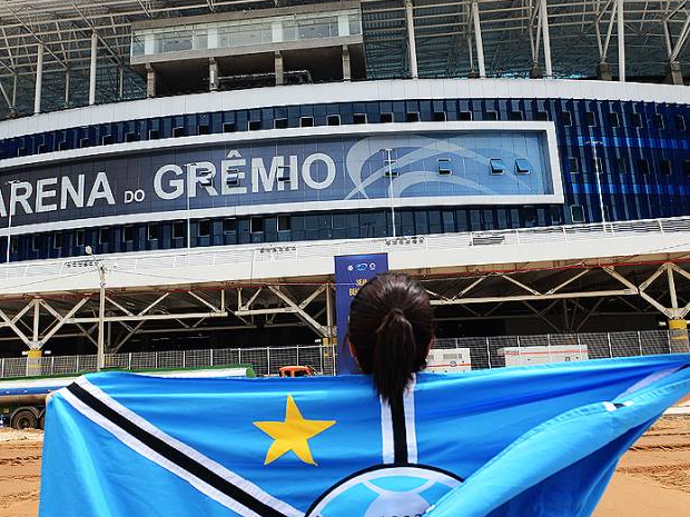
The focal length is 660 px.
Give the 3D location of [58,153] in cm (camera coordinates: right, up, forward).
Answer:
(-2235, 816, 4989)

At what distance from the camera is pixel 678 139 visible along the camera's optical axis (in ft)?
173

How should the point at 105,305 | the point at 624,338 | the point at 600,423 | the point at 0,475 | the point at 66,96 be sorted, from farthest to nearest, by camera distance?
1. the point at 66,96
2. the point at 105,305
3. the point at 624,338
4. the point at 0,475
5. the point at 600,423

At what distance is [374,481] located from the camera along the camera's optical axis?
7.83 ft

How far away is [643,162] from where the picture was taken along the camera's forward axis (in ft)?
170

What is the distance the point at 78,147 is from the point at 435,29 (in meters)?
32.4

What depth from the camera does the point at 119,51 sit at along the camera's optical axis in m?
57.8

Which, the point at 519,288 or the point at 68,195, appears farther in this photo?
the point at 68,195

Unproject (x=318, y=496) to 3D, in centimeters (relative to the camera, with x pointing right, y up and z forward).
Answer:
(-10, -88, 244)

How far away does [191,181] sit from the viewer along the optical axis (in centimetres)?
4789

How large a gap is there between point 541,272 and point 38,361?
83.2ft

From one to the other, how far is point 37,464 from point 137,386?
38.2 ft

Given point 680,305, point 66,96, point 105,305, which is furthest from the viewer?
point 66,96

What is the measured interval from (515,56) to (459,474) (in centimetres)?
6687

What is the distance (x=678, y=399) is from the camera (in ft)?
8.54

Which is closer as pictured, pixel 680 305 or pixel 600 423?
pixel 600 423

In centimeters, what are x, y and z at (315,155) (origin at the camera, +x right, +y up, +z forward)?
(-219, 755, 4802)

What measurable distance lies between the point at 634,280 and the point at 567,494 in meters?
37.8

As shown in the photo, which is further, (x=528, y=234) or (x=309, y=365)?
(x=528, y=234)

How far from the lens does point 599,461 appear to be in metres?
2.50

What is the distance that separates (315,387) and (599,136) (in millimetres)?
53281

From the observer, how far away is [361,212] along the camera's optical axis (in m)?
47.2

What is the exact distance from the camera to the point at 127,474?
2.53 meters
